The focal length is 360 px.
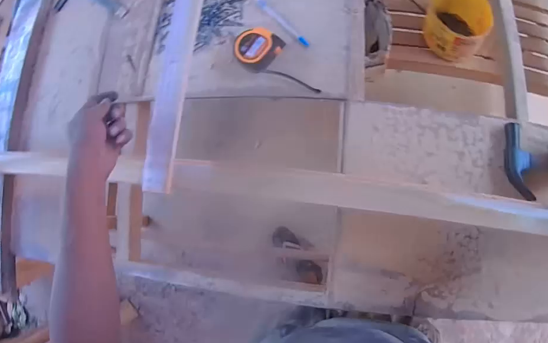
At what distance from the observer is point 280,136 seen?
1.288 metres

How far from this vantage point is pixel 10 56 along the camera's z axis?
74.5cm

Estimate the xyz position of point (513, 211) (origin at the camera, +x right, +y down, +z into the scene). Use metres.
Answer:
(0.310, 0.041, 0.394)

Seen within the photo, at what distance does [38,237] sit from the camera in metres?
0.711

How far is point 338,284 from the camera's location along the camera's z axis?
1.841 feet

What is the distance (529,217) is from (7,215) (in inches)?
40.66

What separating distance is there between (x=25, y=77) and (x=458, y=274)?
3.451 feet

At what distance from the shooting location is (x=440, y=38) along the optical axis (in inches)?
31.64

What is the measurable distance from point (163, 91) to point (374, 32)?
2.017 feet

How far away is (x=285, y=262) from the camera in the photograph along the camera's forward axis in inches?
51.97

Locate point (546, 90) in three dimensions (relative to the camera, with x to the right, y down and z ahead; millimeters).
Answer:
(840, -285, 874)

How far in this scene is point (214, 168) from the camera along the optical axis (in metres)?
1.421

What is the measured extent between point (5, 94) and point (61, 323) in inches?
29.07

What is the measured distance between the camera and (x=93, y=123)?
15.76 inches

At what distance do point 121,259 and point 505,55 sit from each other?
84.6 centimetres

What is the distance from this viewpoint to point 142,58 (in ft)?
2.228

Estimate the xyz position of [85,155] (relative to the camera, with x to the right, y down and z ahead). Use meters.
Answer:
(-0.214, -0.023, 0.377)
